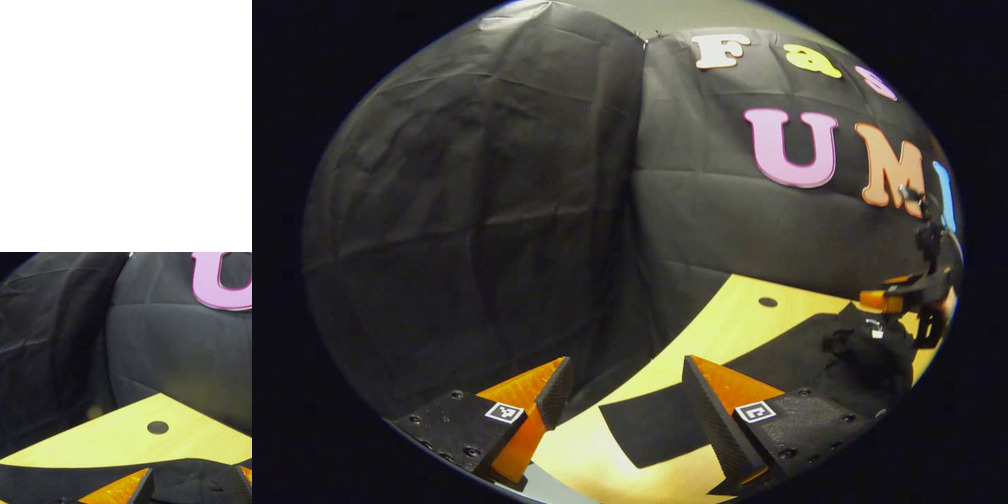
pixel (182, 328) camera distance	0.486 m
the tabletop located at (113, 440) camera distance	0.365 m
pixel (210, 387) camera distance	0.436 m
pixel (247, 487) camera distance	0.067 m
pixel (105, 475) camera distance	0.253 m
